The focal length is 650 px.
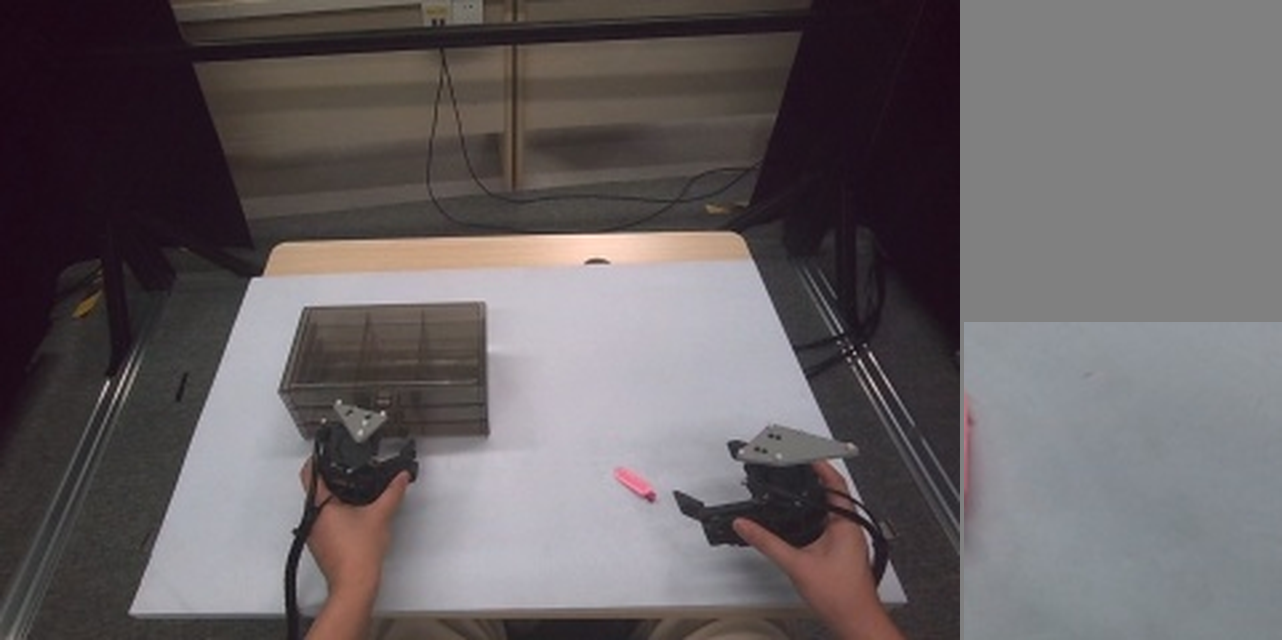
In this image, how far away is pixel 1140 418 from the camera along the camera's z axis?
0.172 metres

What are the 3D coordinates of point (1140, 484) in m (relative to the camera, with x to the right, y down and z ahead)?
(0.004, 0.001, 0.160)

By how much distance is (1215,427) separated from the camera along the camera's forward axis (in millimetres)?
172

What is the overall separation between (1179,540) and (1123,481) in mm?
21

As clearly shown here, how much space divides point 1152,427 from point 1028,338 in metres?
0.048

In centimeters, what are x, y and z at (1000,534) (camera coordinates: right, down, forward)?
(-2.9, 1.3, 15.1)

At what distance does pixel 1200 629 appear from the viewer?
141mm

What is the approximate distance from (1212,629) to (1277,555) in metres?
0.025

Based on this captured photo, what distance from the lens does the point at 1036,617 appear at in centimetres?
14.0

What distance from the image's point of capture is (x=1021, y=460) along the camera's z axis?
16.3 centimetres

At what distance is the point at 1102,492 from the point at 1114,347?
50 mm

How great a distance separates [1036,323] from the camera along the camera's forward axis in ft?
0.624

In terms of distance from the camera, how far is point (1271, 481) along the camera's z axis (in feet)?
0.534

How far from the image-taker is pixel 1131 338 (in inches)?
7.44

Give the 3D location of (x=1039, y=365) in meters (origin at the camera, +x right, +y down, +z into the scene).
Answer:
(-0.024, -0.033, 0.181)

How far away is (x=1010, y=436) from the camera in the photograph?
0.167 metres
